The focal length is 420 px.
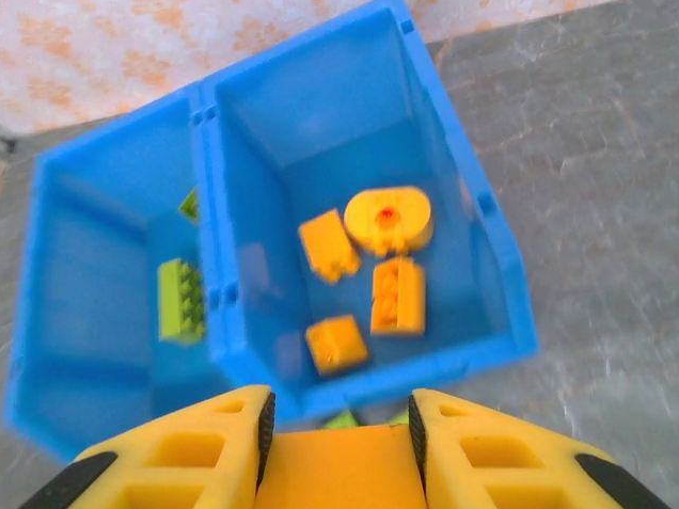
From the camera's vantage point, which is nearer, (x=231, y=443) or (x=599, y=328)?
(x=231, y=443)

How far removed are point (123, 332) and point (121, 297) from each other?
0.031 m

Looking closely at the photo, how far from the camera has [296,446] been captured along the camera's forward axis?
7.6 cm

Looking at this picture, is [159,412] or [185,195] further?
[185,195]

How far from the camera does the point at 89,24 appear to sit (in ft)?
1.345

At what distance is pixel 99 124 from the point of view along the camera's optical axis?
51.9 cm

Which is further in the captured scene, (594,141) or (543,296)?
(594,141)

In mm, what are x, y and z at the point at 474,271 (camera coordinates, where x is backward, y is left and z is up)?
(-292, -95, -12)

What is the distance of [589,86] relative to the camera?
1.078ft

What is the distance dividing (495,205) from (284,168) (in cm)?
23.2

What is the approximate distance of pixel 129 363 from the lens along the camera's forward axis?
1.111 ft

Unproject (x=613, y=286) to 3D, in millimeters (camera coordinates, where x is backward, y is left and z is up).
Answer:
(-273, -182, -21)

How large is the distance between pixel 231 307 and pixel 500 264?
0.139 meters

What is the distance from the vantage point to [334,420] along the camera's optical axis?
285 mm

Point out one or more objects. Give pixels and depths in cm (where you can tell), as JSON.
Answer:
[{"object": "orange brick", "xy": [337, 473], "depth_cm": 7.2}, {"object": "blue bin", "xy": [468, 212]}]

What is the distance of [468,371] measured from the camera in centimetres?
24.0

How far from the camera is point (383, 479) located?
71 millimetres

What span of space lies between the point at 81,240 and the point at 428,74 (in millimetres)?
291
